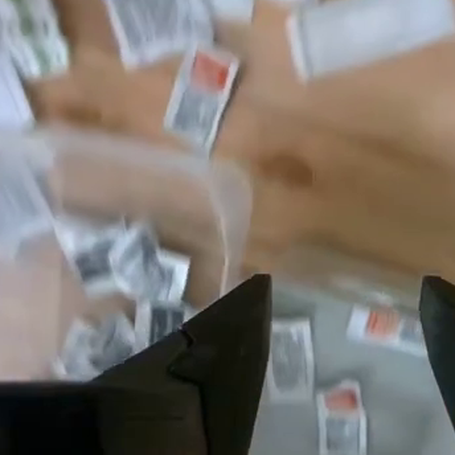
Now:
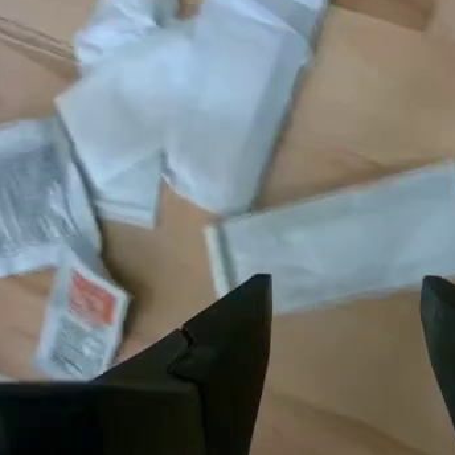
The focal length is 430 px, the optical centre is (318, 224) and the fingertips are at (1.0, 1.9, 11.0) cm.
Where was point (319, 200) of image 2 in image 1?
out of view
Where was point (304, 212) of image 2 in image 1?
[356, 2]
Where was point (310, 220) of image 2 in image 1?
[360, 7]
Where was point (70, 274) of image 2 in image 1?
[194, 56]
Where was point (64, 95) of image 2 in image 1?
out of view
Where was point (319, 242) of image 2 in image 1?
[365, 21]
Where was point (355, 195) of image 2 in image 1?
out of view
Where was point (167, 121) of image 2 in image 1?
out of view
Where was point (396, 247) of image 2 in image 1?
[408, 21]
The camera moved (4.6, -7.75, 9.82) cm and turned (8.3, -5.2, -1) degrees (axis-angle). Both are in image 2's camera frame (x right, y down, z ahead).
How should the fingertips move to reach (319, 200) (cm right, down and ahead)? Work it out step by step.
Match in image 1: out of view, so can't triangulate
Depth by eye ≈ 13.0 cm
Right of the camera = (x - centre x) * depth / focal length = (319 - 318) * 13.0 / 430 = 0.0 cm
Down from the camera = (y - centre y) * depth / focal length = (200 - 224) * 13.0 / 430 = -0.7 cm
Offset = (right, down, depth) - fingertips = (0.0, -0.7, 13.0) - (1.0, 1.9, 11.0) = (-1.0, -2.6, 2.0) cm
Would the fingertips close on that exact spot? no
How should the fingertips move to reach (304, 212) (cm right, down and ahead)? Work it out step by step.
Match in image 1: (356, 2)
Lens distortion: small
Corrected for the turn = (356, 2) rotated by (-8.3, 5.2, 1) degrees = (395, 75)
Disparity in y = 75 - 212 = -137 px
Pixels from centre = 75 - 224 = -149 px
Depth = (focal length * move down - pixels from centre * move ahead) / disparity = (430 * (-7.75) - (-149) * 9.82) / (-137) = (-3332.5 - (-1463.18)) / (-137) = -1869.32 / (-137) = 13.6 cm
Right of the camera = (x - centre x) * depth / focal length = (304 - 318) * 13.6 / 430 = -0.4 cm
Down from the camera = (y - centre y) * depth / focal length = (212 - 224) * 13.6 / 430 = -0.4 cm
Offset = (right, down, depth) - fingertips = (-0.4, -0.4, 13.6) - (1.0, 1.9, 11.0) = (-1.4, -2.3, 2.6) cm
Would the fingertips close on that exact spot? no
